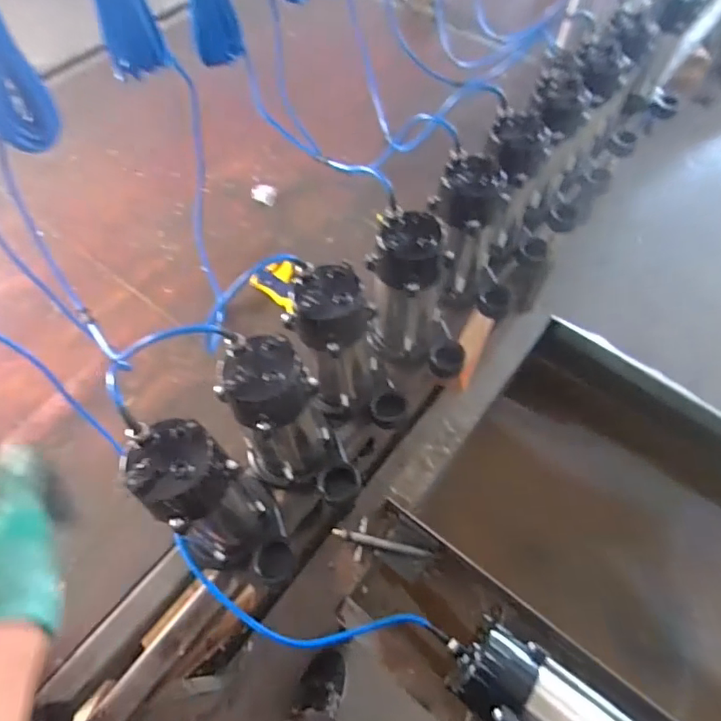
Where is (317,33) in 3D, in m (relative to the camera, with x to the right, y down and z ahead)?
(-0.105, -0.796, 1.230)

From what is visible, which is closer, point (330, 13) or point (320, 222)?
point (320, 222)

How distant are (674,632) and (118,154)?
1.304 m

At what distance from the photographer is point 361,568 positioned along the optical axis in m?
0.632

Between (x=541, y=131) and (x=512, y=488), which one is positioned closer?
(x=541, y=131)

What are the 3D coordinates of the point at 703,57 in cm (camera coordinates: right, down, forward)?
(139.2, -123.0, 205.4)

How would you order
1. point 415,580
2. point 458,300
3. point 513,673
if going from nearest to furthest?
1. point 513,673
2. point 415,580
3. point 458,300

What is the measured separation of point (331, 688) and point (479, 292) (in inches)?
38.91

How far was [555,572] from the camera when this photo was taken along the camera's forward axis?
95.3 centimetres

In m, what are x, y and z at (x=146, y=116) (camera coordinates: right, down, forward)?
(-0.417, -0.474, 0.984)

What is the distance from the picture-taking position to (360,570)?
633mm

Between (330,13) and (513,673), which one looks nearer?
(513,673)

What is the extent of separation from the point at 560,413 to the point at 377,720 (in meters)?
0.769

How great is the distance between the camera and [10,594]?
1.115 ft

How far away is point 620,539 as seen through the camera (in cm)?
87.6

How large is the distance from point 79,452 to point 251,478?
273 millimetres

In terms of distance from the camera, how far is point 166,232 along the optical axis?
0.932 m

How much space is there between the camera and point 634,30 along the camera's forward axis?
0.890 m

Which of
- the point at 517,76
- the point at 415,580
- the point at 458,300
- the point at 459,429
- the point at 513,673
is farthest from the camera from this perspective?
the point at 517,76

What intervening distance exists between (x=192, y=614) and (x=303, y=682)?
0.766 m

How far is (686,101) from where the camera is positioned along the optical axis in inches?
86.31

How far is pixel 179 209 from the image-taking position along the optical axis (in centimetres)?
96.7

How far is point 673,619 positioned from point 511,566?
0.926 ft
